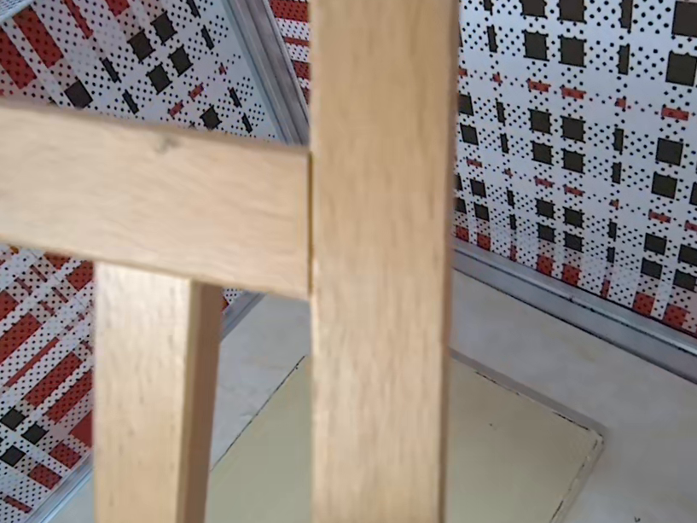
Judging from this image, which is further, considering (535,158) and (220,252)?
(535,158)

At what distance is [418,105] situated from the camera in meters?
0.073

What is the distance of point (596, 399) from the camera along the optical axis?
513 mm

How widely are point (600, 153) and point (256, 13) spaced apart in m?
0.391

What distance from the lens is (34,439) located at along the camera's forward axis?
25.40 inches

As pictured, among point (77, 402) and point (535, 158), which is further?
point (77, 402)

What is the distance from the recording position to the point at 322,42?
0.247 ft

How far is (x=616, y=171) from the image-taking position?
503 mm

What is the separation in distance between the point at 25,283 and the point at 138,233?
59.1 cm

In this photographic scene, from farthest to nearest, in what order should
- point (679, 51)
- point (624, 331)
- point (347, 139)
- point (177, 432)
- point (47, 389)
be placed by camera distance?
point (47, 389) → point (624, 331) → point (679, 51) → point (177, 432) → point (347, 139)

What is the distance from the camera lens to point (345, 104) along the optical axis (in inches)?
2.94

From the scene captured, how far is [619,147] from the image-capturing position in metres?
0.486

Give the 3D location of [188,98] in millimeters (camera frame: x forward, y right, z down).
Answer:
(659, -175, -162)

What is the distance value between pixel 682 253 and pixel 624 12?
0.699 ft

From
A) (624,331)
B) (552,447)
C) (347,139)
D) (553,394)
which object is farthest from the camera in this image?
(624,331)

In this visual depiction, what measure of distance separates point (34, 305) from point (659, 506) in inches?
24.33

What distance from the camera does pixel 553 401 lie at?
1.715 feet

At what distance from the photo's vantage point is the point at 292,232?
78 mm

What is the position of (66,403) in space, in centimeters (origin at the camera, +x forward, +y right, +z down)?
(66.3, -33.0, 15.8)

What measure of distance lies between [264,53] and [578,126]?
366mm

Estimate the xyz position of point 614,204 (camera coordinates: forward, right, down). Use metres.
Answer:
(0.528, 0.242, -0.045)

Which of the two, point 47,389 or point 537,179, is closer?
point 537,179

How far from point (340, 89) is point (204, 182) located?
2.2 cm
